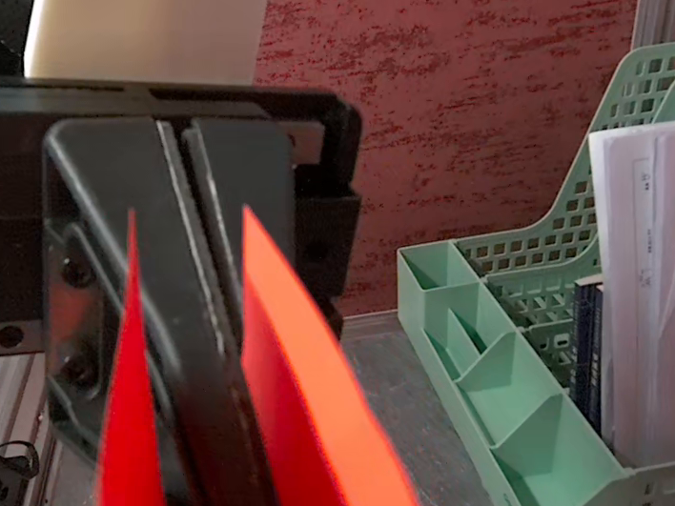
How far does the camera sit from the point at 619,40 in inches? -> 31.0 inches
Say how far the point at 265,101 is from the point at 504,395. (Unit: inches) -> 22.2 inches
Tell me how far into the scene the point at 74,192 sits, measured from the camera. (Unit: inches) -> 3.9 inches
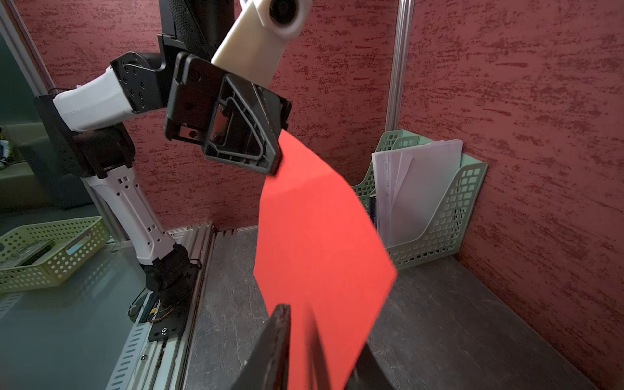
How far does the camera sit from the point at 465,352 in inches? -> 17.0 inches
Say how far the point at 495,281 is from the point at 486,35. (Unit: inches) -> 21.6 inches
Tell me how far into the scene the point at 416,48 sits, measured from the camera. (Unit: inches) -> 27.0 inches
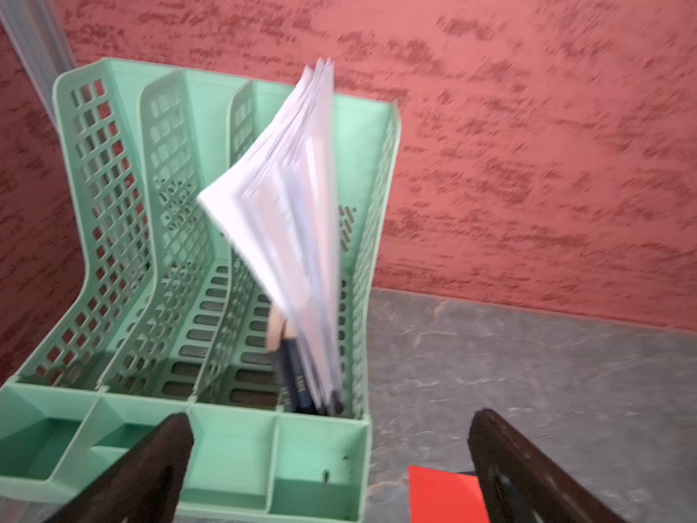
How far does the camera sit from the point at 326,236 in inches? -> 8.8 inches
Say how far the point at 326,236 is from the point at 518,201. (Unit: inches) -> 12.8 inches
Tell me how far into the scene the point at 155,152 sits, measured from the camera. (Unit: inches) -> 11.4 inches
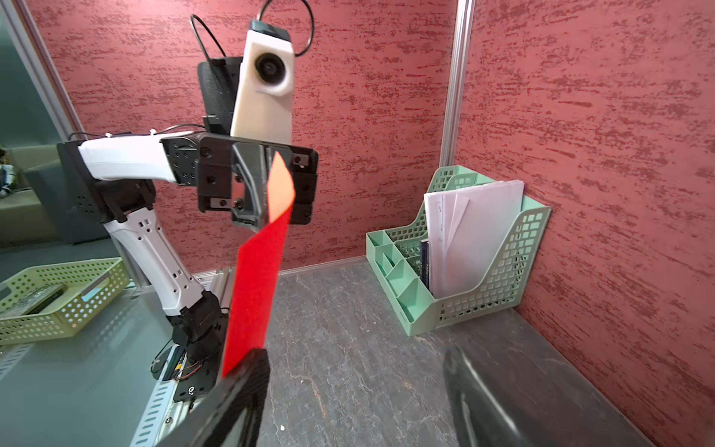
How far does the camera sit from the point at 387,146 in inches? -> 32.1 inches
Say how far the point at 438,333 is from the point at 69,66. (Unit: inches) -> 40.7 inches
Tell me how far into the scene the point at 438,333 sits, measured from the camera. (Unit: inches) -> 23.9 inches
